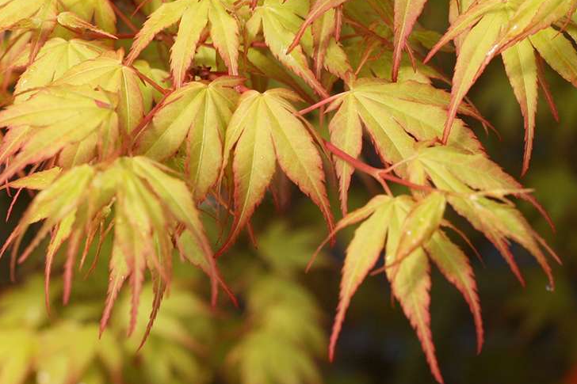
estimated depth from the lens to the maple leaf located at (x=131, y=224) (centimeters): 42.5
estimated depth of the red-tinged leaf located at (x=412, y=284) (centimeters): 44.8
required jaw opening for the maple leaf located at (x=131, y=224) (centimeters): 5.4
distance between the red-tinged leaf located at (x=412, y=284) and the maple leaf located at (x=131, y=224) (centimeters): 7.9
